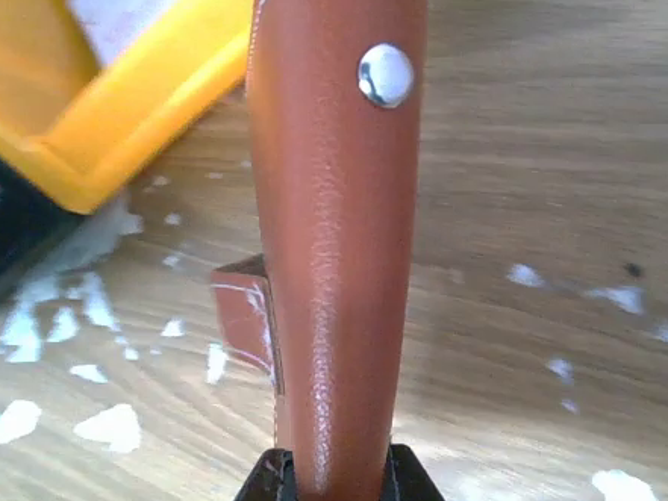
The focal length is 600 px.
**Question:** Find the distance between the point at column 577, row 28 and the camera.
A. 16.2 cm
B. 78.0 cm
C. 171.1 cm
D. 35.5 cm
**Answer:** A

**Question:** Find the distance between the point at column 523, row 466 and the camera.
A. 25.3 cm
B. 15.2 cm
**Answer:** B

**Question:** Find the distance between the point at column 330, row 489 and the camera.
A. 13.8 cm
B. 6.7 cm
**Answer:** B

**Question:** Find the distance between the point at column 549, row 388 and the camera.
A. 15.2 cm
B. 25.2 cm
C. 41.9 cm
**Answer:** A

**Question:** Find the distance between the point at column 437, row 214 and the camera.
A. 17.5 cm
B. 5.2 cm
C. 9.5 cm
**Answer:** A

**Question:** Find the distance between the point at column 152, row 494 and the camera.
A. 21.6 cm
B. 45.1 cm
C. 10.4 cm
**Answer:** A

